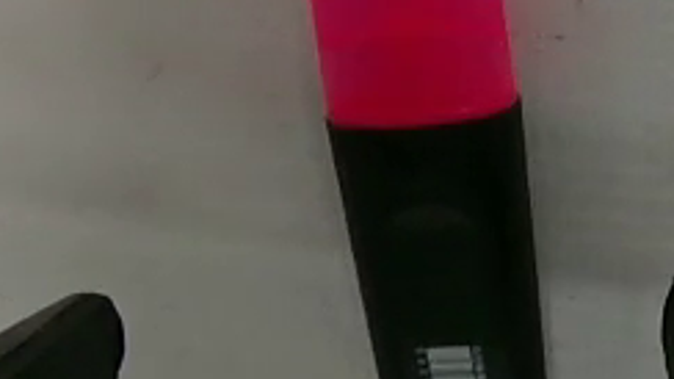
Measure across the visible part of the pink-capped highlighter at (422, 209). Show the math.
Physical span ≈ 2.6 cm
Edges: (349, 220), (529, 194)
Span in the image = √((529 − 349)² + (220 − 194)²) = 182 px
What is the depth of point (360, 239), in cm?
15.6
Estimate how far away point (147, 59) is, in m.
0.17
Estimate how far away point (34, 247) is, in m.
0.18
